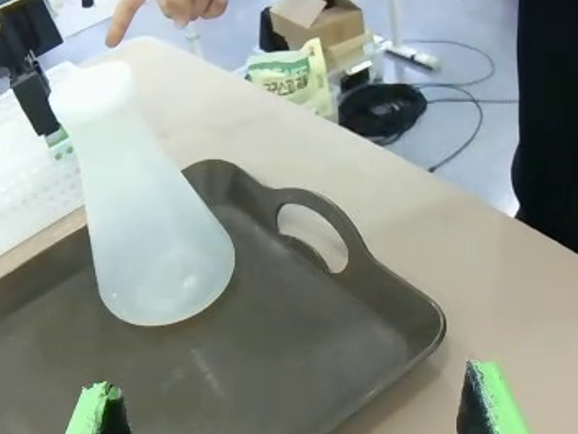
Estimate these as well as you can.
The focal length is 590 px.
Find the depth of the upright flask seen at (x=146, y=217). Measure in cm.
36.7
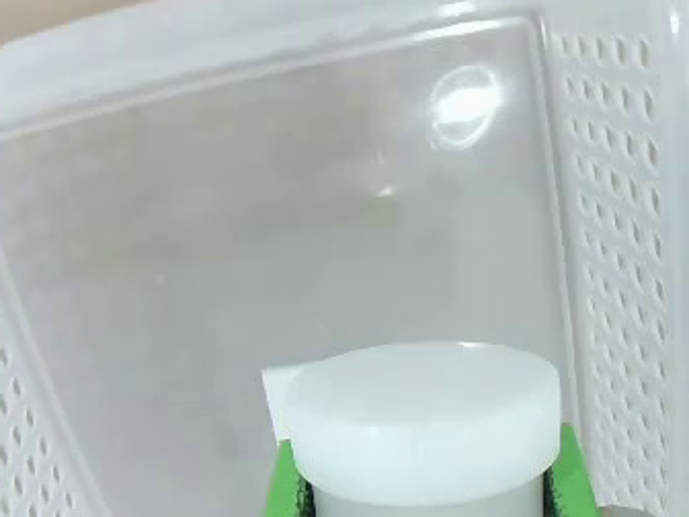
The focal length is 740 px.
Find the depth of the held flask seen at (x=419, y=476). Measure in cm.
11.3
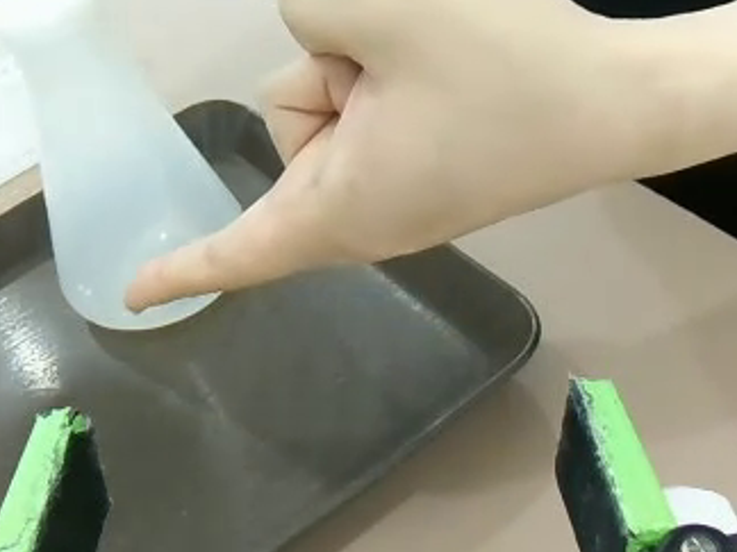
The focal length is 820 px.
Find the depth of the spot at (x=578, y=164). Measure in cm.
22.3
